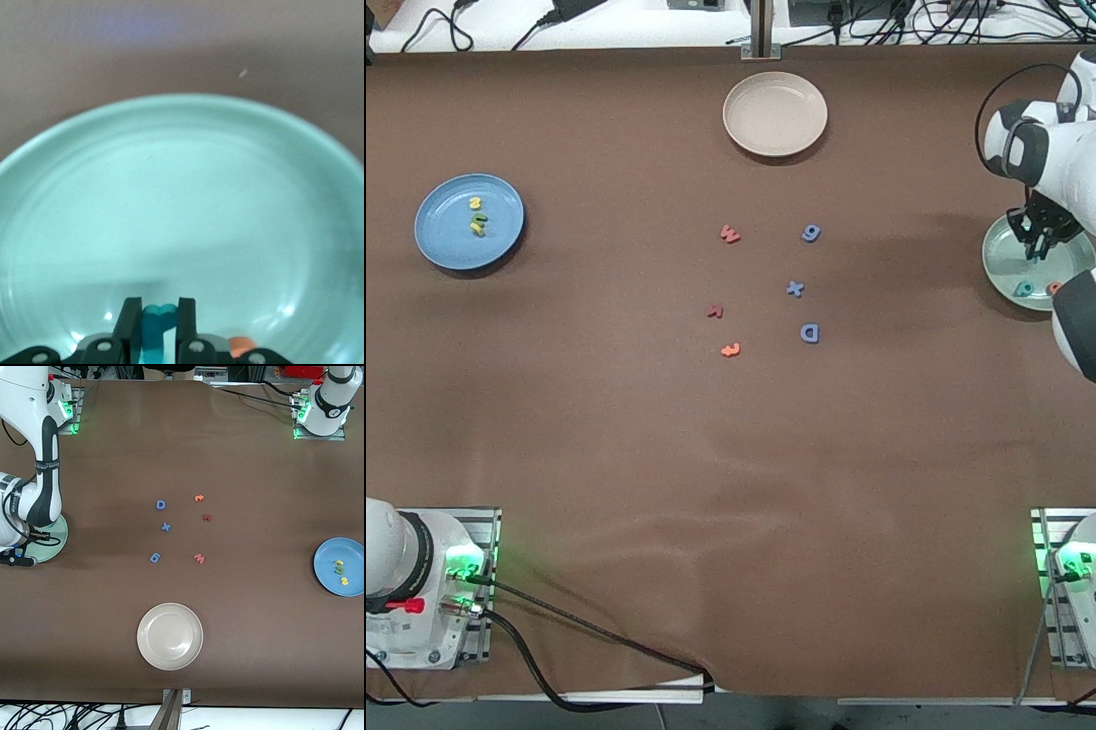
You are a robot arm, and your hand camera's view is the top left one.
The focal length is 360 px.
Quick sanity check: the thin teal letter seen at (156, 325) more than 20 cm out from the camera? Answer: Nope.
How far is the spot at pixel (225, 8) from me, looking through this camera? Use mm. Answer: 136 mm.
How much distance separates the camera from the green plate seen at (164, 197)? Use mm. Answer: 155 mm.
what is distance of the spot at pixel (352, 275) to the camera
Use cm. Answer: 16.8 cm.
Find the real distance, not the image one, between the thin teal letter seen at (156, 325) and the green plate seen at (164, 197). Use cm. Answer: 5.2 cm.
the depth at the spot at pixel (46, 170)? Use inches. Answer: 5.5 in.
